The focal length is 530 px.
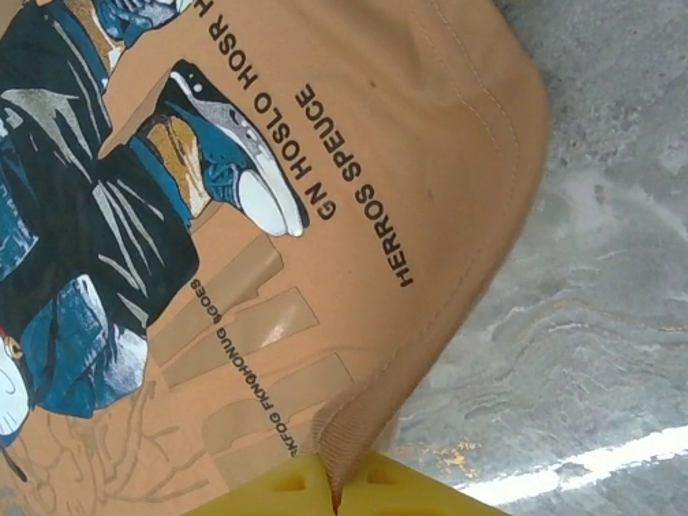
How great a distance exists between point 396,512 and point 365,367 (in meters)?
0.108

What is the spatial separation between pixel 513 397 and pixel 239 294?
0.340ft

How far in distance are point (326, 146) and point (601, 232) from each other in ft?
0.276

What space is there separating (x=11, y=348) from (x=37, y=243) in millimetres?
86

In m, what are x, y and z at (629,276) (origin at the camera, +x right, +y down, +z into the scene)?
(0.080, 0.005, 0.150)

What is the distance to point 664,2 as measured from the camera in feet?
0.438

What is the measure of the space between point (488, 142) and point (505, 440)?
9.9 cm

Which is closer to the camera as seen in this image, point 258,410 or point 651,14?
point 651,14

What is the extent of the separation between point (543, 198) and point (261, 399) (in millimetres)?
129

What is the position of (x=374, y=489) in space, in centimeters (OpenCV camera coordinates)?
(0.4, 3.4, 7.6)

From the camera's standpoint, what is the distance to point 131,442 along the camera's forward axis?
0.267m

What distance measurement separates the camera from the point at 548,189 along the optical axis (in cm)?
15.5

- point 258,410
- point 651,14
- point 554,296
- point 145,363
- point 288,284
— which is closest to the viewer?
point 651,14

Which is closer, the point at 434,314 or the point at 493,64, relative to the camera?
the point at 493,64

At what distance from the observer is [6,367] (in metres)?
0.319

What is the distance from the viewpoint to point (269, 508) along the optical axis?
7.1cm

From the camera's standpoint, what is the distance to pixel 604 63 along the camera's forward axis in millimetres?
142

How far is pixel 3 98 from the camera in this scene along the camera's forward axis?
24.8 centimetres

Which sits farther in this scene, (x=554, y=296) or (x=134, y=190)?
(x=134, y=190)

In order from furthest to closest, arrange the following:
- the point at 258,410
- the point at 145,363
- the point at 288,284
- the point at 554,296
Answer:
1. the point at 145,363
2. the point at 258,410
3. the point at 288,284
4. the point at 554,296

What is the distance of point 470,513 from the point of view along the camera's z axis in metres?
0.069

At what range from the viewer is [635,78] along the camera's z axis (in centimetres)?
14.0

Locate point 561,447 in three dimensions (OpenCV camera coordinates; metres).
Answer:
(0.070, 0.061, 0.170)
